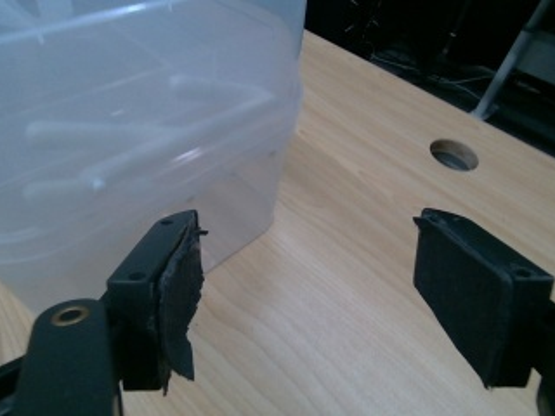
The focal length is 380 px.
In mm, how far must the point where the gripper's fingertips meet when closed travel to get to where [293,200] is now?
205

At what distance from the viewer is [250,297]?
25.4 cm

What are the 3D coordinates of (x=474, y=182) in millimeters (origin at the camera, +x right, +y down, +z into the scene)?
(186, -24, 356)

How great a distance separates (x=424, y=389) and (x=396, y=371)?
0.059 feet

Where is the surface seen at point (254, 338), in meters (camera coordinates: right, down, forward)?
(-0.015, 0.082, 0.235)

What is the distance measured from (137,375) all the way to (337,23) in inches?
68.16

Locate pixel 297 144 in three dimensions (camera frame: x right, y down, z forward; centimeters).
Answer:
(1.9, -6.1, 36.6)

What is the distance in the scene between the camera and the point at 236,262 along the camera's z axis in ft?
0.889

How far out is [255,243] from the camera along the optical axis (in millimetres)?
284

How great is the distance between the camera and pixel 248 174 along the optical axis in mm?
228

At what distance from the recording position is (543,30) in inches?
52.34

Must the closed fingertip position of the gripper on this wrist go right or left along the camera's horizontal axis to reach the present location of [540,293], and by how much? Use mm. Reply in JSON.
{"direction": "right", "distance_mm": 38}

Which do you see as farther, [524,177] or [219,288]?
[524,177]

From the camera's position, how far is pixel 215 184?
0.211m

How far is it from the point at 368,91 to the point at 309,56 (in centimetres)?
9.9

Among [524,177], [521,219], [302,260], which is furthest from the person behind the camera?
[524,177]

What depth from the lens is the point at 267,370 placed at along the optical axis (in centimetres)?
22.4

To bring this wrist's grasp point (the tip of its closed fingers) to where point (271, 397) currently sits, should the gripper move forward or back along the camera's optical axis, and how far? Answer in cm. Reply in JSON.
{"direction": "forward", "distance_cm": 10.2}

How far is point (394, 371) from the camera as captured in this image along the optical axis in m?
0.231

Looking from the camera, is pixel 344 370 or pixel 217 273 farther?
pixel 217 273

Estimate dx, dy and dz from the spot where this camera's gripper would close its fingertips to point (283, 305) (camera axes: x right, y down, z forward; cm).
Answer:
(-0.5, 5.9, 14.0)

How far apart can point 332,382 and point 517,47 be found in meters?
1.573

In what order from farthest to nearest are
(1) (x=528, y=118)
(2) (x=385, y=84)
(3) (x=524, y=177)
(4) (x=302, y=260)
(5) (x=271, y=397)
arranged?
(1) (x=528, y=118), (2) (x=385, y=84), (3) (x=524, y=177), (4) (x=302, y=260), (5) (x=271, y=397)

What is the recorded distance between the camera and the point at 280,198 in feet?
1.042

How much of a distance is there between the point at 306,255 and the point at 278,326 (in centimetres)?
6.0

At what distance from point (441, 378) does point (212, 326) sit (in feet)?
0.475

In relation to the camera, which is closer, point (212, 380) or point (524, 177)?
point (212, 380)
